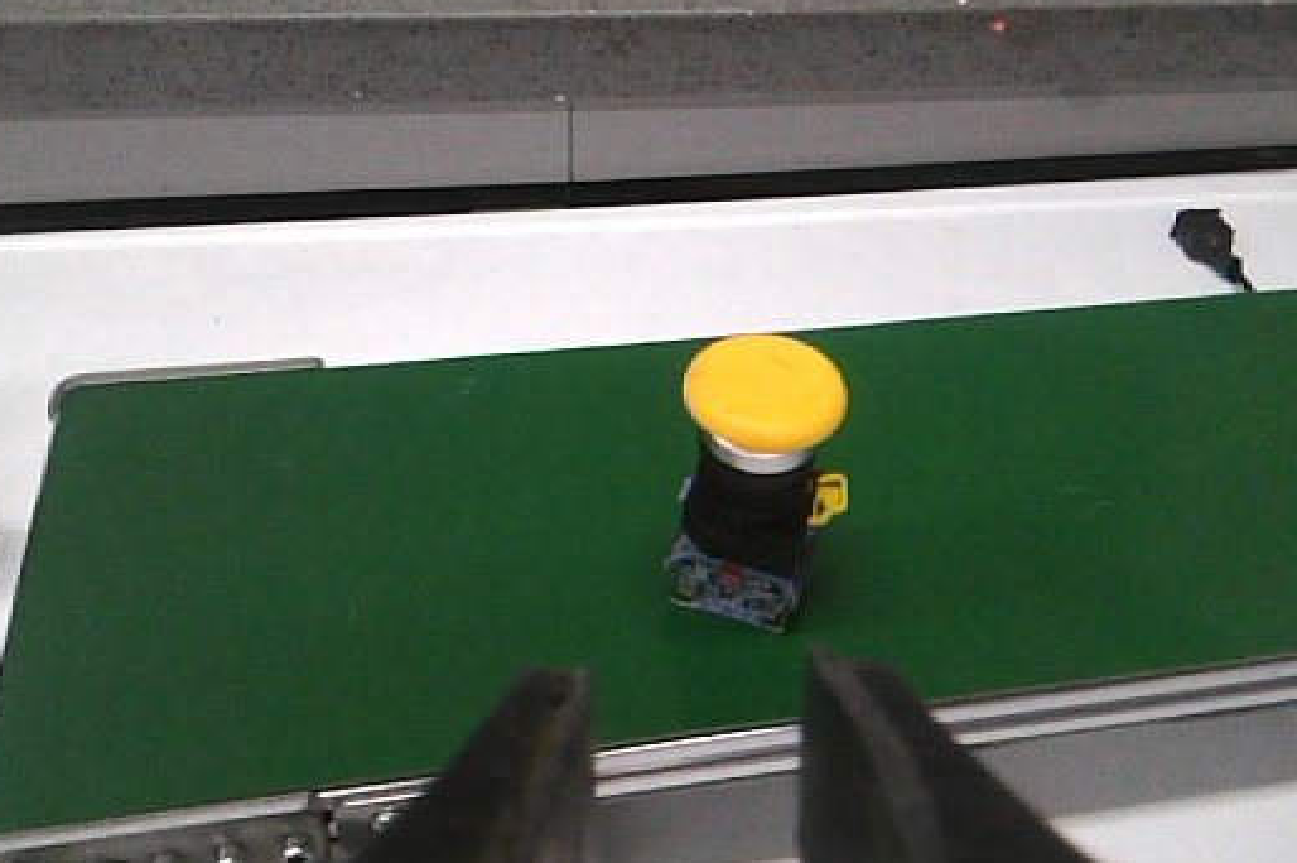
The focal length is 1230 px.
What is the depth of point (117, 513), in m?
0.345
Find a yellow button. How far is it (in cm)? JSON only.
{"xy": [768, 394], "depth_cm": 28.6}
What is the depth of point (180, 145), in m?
0.534
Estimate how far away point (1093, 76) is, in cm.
58.1
